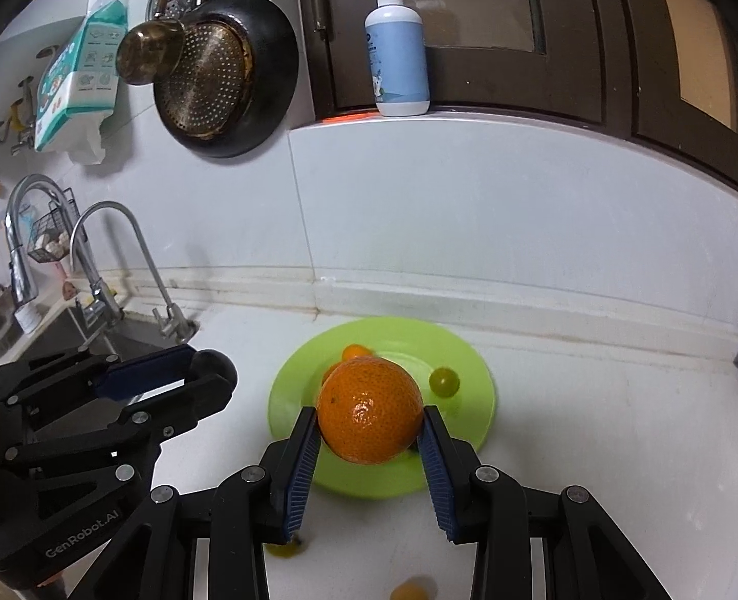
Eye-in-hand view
1. Between the spot at pixel (x=608, y=268) and the spot at pixel (x=189, y=255), which is at greater depth?
the spot at pixel (x=189, y=255)
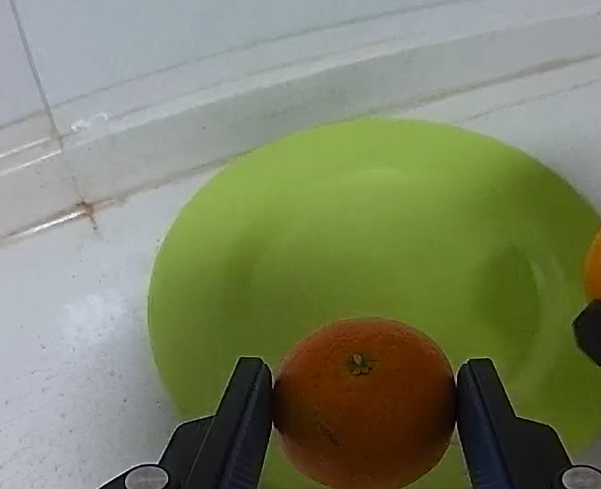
2. Between the spot at pixel (x=175, y=46) and the spot at pixel (x=381, y=323), which is at greater depth?
the spot at pixel (x=175, y=46)
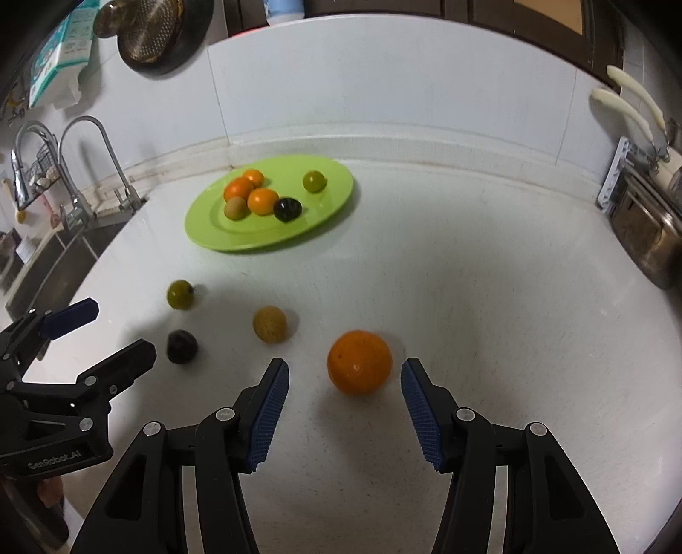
3. Between the spot at pixel (x=248, y=224) and the spot at pixel (x=134, y=170), which is at greater depth?
the spot at pixel (x=134, y=170)
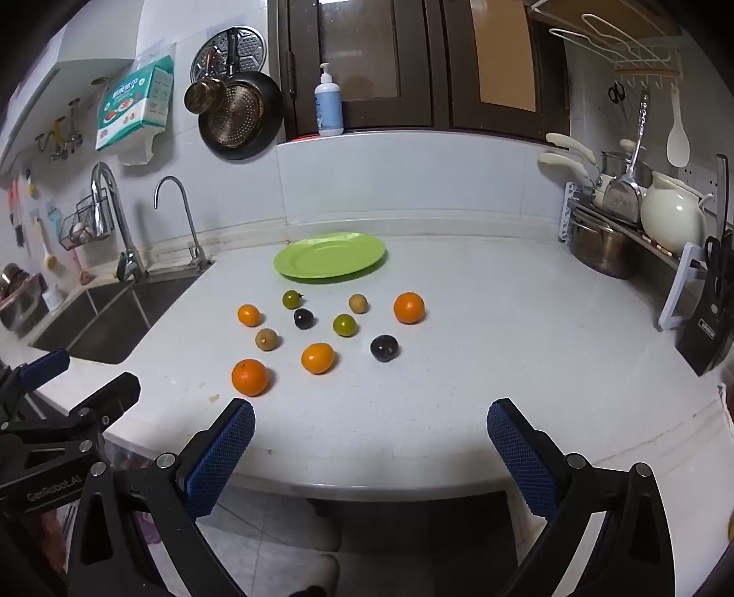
4. Between the spot at pixel (x=354, y=284) and the spot at pixel (x=411, y=206), which is at greater depth?
the spot at pixel (x=411, y=206)
